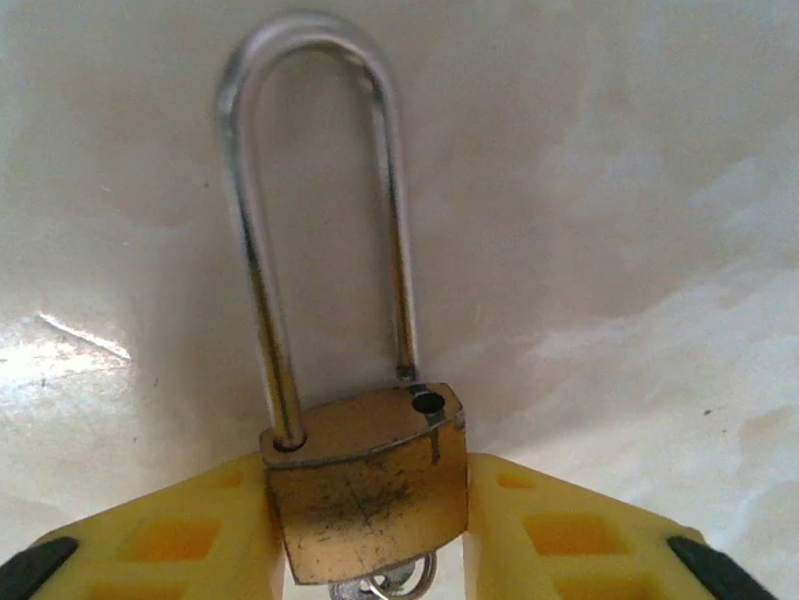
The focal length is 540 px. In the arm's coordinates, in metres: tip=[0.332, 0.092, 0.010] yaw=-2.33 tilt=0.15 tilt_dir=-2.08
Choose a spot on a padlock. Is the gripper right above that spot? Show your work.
Padlock: pixel (368, 468)
Spot straight below the gripper: (369, 482)
Error right in the picture ≈ -0.002 m
Error up in the picture ≈ 0.014 m
Picture right, in the arm's axes = (cos(yaw), sin(yaw)) = (cos(-2.33), sin(-2.33)) = (-0.688, -0.725)
Picture up, in the arm's axes = (-sin(yaw), cos(yaw)) = (0.725, -0.688)
Move = error right · picture right + error up · picture up = -0.002 · (-0.688, -0.725) + 0.014 · (0.725, -0.688) = (0.012, -0.008) m
Target = tip + move = (0.332, 0.092) + (0.012, -0.008) = (0.344, 0.084) m
Distance to move = √(0.012² + (-0.008)²) = 0.014 m
Lined up (within 0.02 m)? 0.014 < 0.02, so yes
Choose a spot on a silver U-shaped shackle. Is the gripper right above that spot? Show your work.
Silver U-shaped shackle: pixel (301, 30)
Spot straight below the gripper: (369, 482)
Error right in the picture ≈ -0.009 m
Error up in the picture ≈ 0.072 m
Picture right, in the arm's axes = (cos(yaw), sin(yaw)) = (cos(-2.33), sin(-2.33)) = (-0.688, -0.725)
Picture up, in the arm's axes = (-sin(yaw), cos(yaw)) = (0.725, -0.688)
Move = error right · picture right + error up · picture up = -0.009 · (-0.688, -0.725) + 0.072 · (0.725, -0.688) = (0.058, -0.043) m
Target = tip + move = (0.332, 0.092) + (0.058, -0.043) = (0.390, 0.049) m
Distance to move = √(0.058² + (-0.043)²) = 0.072 m
Lined up (within 0.02 m)? 0.072 ≥ 0.02, so no
